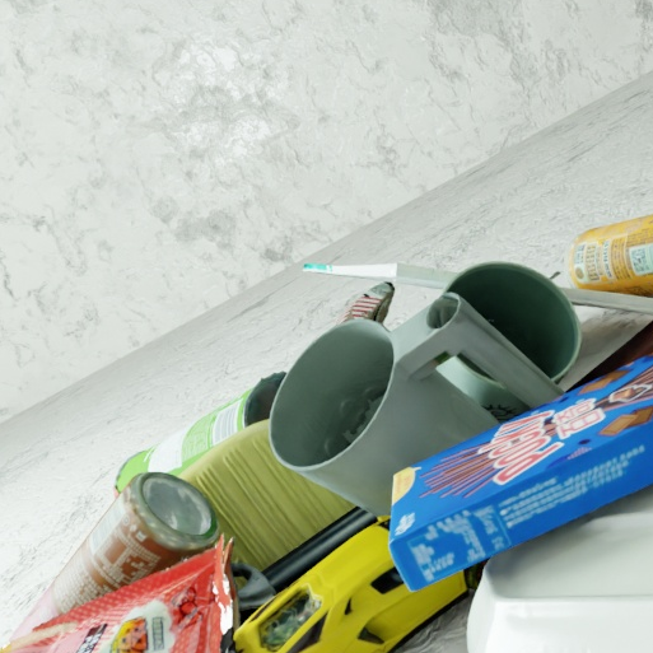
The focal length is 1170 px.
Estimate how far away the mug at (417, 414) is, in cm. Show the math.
Opposite edges: (290, 470), (496, 328)
Real span ~ 12.7 cm
Span in the image = sqrt((496 - 290)**2 + (470 - 328)**2) = 250 px
Distance = focal length * real span / span in the image = 1170 * 12.7 / 250 = 59.4 cm
